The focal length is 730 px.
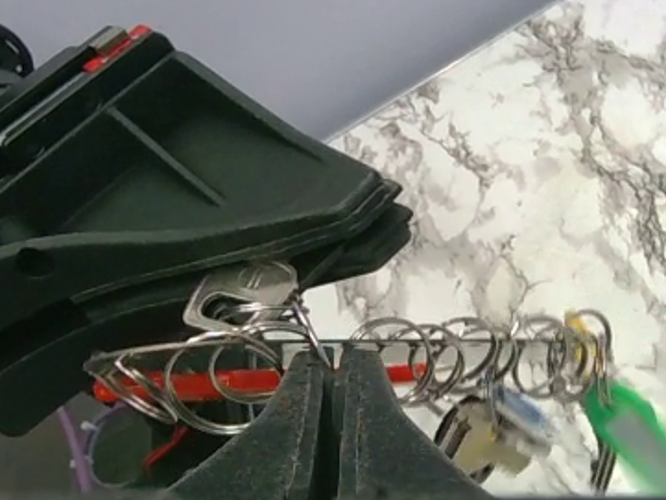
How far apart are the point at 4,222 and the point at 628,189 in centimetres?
45.5

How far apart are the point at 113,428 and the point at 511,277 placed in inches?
14.61

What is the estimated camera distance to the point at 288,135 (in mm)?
165

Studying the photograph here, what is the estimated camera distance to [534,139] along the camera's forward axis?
605 millimetres

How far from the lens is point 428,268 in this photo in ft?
1.884

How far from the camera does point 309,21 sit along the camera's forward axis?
0.738 metres

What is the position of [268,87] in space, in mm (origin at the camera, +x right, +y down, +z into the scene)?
(-67, -171, 773)

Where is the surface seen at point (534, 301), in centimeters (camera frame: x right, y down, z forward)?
(14.2, 3.7, 50.3)

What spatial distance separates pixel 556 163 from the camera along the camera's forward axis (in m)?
0.574

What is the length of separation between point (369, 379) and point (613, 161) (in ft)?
1.586

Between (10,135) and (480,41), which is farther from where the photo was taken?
(480,41)

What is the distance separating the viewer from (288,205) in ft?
0.496

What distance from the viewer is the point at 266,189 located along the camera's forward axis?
0.159m

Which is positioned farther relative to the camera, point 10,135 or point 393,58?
point 393,58

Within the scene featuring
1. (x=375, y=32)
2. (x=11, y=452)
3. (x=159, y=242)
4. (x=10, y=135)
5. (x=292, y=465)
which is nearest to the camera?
(x=292, y=465)

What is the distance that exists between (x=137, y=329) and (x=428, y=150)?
51.5cm

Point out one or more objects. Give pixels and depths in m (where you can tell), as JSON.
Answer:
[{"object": "metal bar", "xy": [487, 342]}, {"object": "silvery key", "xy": [240, 294], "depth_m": 0.153}]

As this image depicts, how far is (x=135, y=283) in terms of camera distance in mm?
168
